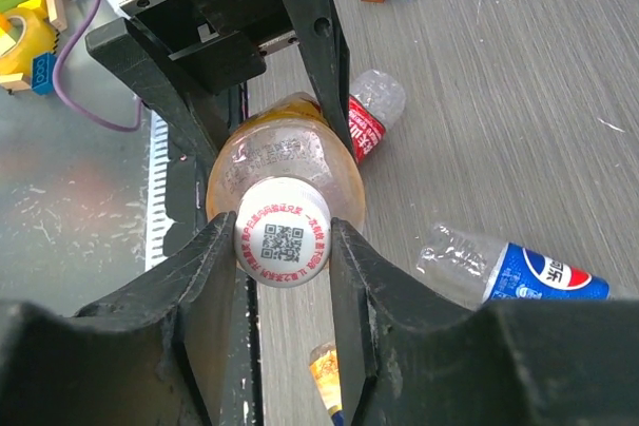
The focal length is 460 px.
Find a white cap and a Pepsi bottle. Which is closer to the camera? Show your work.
White cap: pixel (281, 240), depth: about 13.6 cm
Pepsi bottle: pixel (477, 268), depth: about 37.5 cm
Depths: 13.6 < 37.5
Closer to the camera: white cap
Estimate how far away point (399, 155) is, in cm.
49.3
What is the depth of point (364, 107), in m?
0.467
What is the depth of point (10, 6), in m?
0.777
